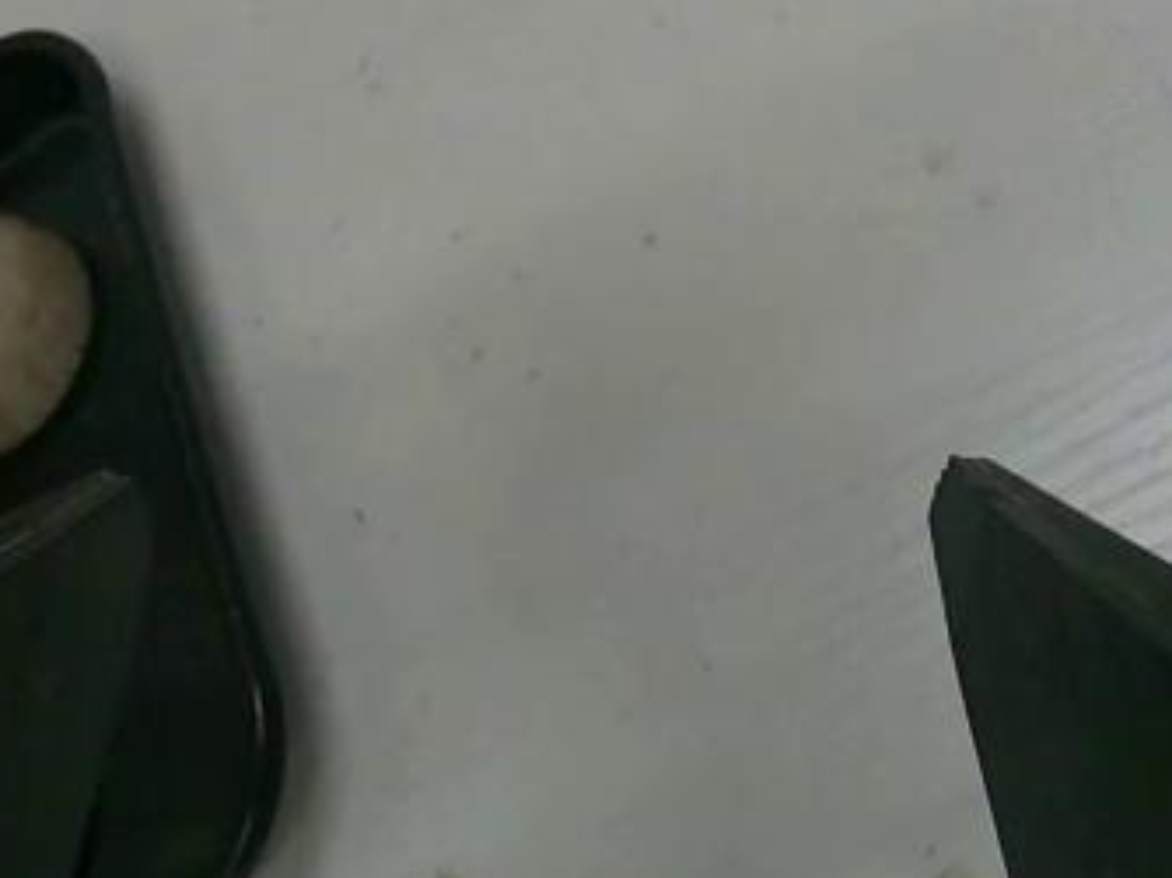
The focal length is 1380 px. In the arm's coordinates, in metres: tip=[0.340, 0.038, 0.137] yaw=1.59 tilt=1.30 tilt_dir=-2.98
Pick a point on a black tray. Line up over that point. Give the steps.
Black tray: pixel (22, 124)
Spot straight below the gripper: (863, 647)
Gap right in the picture ≈ -0.222 m
Gap up in the picture ≈ 0.161 m
Picture right, in the arm's axes = (cos(yaw), sin(yaw)) = (cos(1.59), sin(1.59)) = (-0.019, 1.000)
Picture up, in the arm's axes = (-sin(yaw), cos(yaw)) = (-1.000, -0.019)
Move = gap right × picture right + gap up × picture up = -0.222 × (-0.019, 1.000) + 0.161 × (-1.000, -0.019) = (-0.157, -0.225) m
New position = tip + move = (0.340, 0.038) + (-0.157, -0.225) = (0.183, -0.187) m
Length of the move = √((-0.157)² + (-0.225)²) = 0.274 m
Lined up before the move (within 0.02 m)? 0.274 ≥ 0.02, so no
